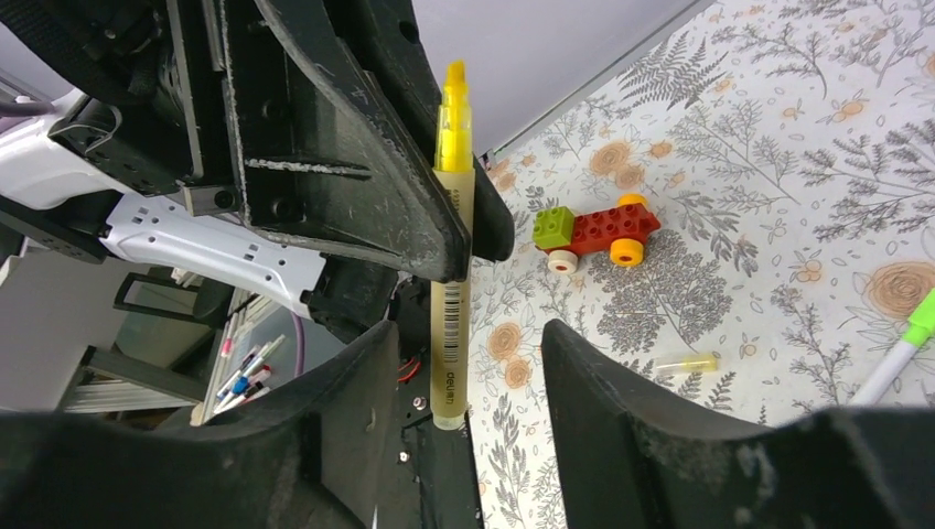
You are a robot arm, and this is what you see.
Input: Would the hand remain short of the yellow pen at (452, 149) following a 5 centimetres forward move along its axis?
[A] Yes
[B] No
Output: B
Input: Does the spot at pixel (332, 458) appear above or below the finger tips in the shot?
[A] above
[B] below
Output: B
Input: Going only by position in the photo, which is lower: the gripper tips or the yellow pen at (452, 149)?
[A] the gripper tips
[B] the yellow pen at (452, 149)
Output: A
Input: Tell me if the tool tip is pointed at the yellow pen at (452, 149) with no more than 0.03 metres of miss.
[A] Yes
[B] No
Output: B
